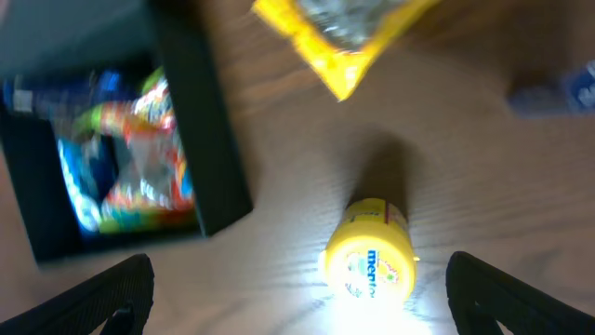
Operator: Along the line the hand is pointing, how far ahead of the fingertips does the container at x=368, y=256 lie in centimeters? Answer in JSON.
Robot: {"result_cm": 6.5}
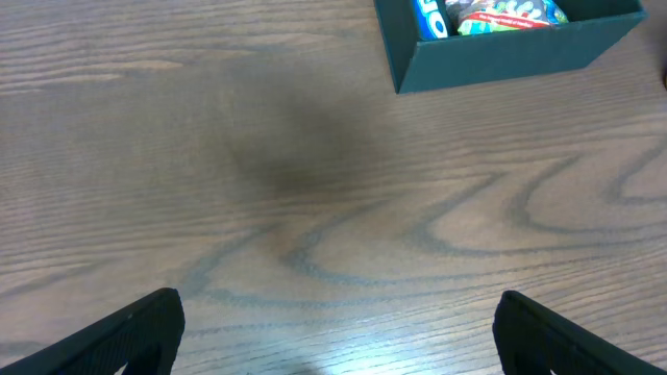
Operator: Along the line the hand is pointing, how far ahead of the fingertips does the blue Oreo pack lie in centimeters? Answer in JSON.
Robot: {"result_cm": 27.1}
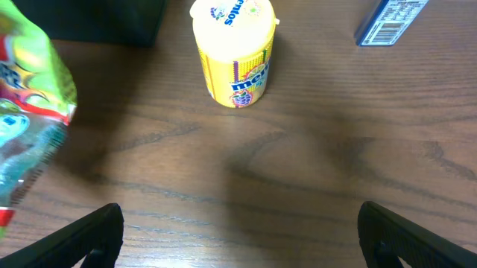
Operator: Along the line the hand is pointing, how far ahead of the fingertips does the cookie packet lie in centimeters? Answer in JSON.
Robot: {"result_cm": 7.2}
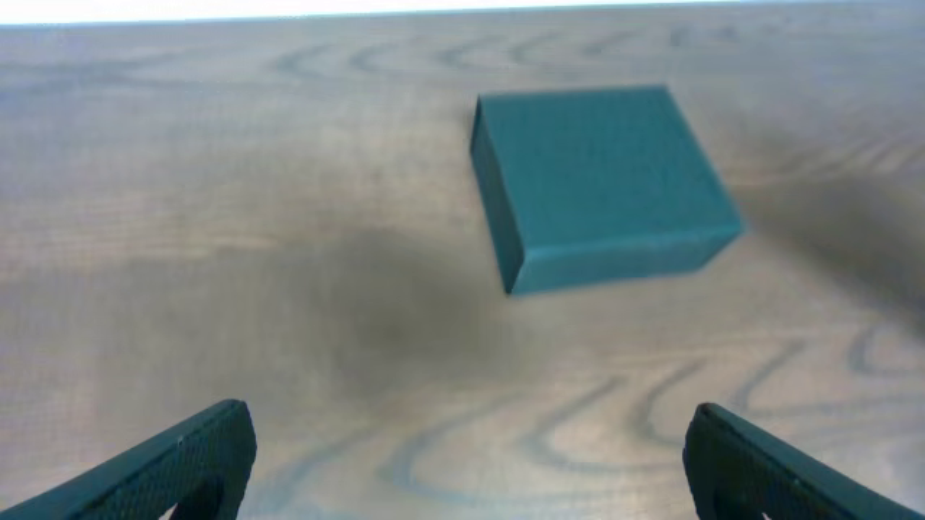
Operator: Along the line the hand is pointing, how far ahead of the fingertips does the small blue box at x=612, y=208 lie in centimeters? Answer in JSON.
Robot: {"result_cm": 30.7}
